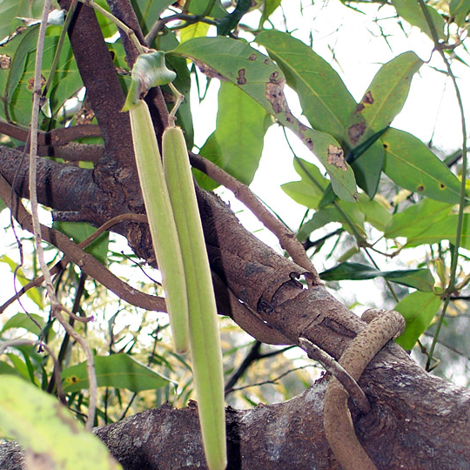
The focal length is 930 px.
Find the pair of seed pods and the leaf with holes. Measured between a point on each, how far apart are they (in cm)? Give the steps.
Pair of seed pods: pixel (184, 270), depth ≈ 35.1 cm
Leaf with holes: pixel (269, 97), depth ≈ 49.3 cm
Offset in the image plane ≈ 10.0 cm
Depth offset = 49.3 − 35.1 = 14.2 cm
Straight-line distance = √(offset in the image plane² + depth offset²) = √(10.0² + 14.2²) = 17.4 cm
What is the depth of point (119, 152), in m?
0.536
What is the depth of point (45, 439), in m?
0.252
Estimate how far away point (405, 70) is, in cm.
56.3
